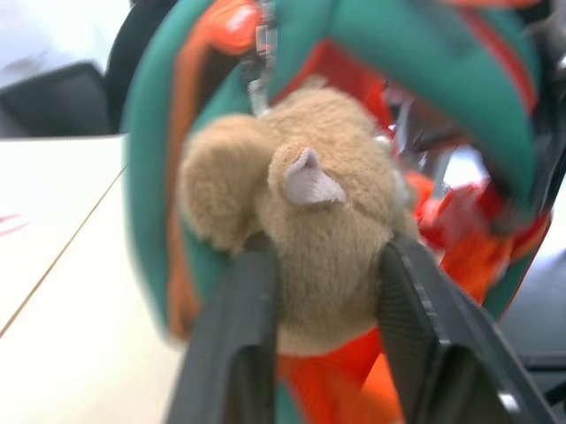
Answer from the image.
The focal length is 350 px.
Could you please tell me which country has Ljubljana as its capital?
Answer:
Slovenia
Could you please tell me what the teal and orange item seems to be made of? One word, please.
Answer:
Fabric
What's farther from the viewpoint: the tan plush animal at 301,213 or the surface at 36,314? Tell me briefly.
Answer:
The surface at 36,314 is further away.
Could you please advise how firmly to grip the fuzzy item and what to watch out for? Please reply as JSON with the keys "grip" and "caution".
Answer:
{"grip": "gentle but secure", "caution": "avoid tugging on the metal chain near it"}
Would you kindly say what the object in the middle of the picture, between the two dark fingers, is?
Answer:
A tan plush toy
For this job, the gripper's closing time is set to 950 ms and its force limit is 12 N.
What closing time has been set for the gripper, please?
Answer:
950 ms
